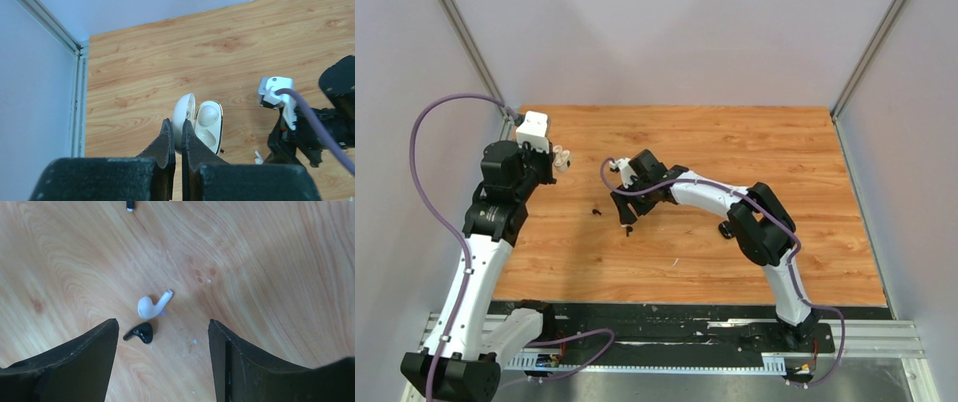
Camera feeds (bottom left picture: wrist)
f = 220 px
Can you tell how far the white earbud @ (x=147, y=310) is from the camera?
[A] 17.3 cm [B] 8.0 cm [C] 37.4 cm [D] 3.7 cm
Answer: A
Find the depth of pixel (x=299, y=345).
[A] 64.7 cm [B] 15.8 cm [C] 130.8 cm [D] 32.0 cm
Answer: B
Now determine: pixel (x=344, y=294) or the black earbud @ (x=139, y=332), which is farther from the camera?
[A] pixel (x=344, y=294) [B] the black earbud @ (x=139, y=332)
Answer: B
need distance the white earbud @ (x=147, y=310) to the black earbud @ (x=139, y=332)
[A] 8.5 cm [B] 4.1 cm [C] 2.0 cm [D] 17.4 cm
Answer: C
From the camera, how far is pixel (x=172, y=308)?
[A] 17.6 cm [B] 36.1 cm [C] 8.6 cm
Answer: A
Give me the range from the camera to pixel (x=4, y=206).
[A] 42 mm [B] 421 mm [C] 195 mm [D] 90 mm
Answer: C
